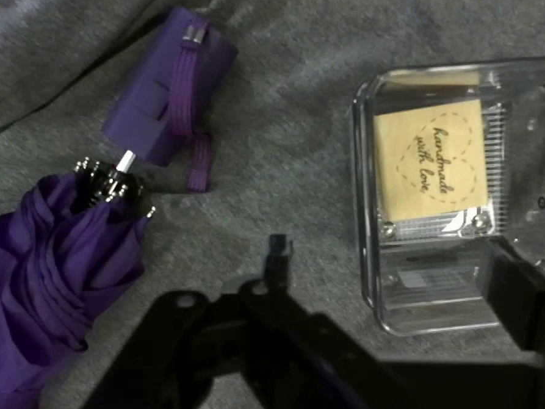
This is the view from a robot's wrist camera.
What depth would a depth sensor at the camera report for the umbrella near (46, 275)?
The camera depth at the umbrella near (46, 275) is 22.1 cm.

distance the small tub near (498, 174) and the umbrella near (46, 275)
The distance from the small tub near (498, 174) to the umbrella near (46, 275) is 25.0 cm.

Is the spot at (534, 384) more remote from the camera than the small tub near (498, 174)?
no

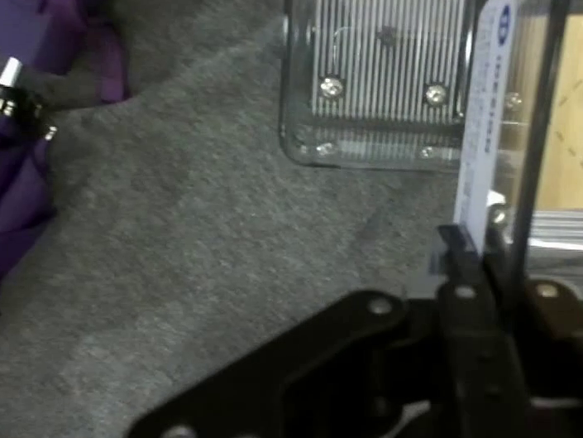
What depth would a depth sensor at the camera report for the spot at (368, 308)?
The camera depth at the spot at (368, 308) is 11.7 cm.

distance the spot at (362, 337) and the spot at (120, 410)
The distance from the spot at (362, 337) to the spot at (120, 410) is 26.6 cm.

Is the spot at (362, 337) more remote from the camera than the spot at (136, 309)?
no

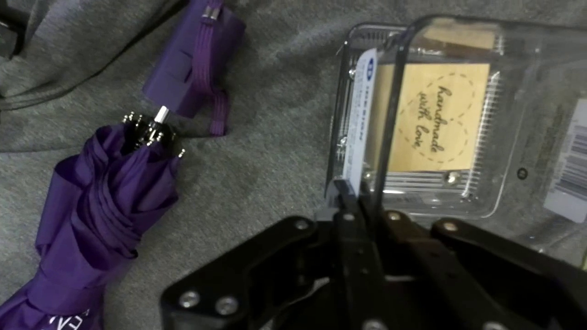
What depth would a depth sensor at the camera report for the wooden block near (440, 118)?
The camera depth at the wooden block near (440, 118) is 18.1 cm.

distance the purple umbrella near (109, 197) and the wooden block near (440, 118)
The distance from the purple umbrella near (109, 197) to the wooden block near (440, 118) is 20.1 cm.

